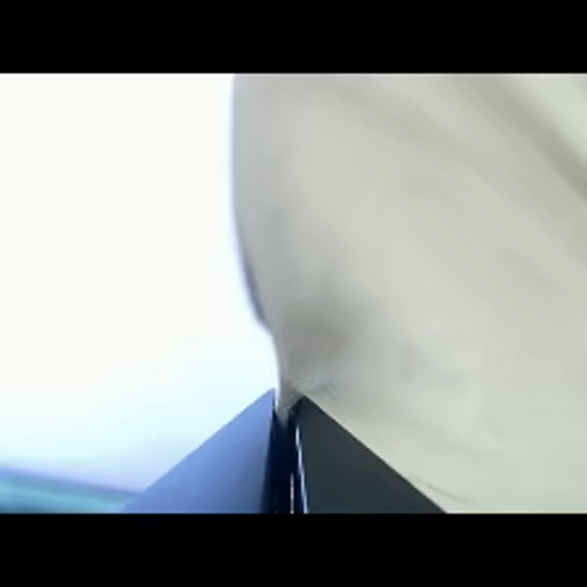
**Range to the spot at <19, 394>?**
0.226 m

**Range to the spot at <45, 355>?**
0.223 m

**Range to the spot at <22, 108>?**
0.183 m

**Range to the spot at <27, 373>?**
0.224 m

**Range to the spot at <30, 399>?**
0.229 m

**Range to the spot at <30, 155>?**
0.191 m

